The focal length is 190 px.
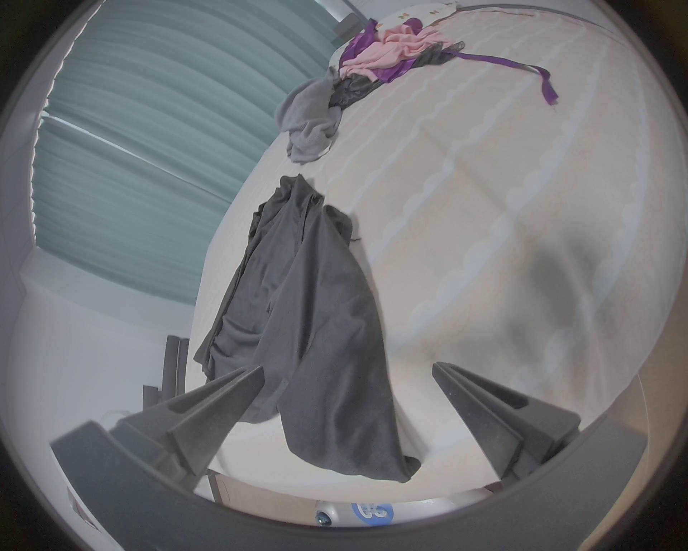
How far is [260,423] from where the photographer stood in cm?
19.9

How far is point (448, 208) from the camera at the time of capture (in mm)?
135

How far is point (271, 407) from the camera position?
0.193 metres

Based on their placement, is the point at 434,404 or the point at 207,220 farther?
the point at 207,220

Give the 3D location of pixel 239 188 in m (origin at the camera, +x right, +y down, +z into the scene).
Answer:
(-0.888, -0.738, 1.372)

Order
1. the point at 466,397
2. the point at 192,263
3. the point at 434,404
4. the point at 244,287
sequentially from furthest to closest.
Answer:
1. the point at 192,263
2. the point at 244,287
3. the point at 434,404
4. the point at 466,397

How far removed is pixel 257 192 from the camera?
1.999 ft

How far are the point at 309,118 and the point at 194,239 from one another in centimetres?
188.7

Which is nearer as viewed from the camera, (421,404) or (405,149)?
(421,404)

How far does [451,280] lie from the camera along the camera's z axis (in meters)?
0.119

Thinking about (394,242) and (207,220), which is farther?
(207,220)

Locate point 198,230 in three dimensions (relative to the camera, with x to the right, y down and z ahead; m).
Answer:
(-1.412, -0.435, 1.490)

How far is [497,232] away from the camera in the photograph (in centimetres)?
10.4

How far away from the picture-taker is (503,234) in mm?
101

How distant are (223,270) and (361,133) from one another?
60.7cm

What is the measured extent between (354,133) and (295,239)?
0.220 m

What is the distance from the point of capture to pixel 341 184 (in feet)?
0.819

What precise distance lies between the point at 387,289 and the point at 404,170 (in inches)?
5.16

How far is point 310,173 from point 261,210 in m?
0.141

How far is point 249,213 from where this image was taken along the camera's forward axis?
1.862ft

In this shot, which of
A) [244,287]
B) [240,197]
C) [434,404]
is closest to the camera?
[434,404]

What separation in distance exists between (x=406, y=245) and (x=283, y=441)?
0.248 metres

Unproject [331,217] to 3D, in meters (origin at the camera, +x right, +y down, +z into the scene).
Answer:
(-0.013, -0.065, 0.203)
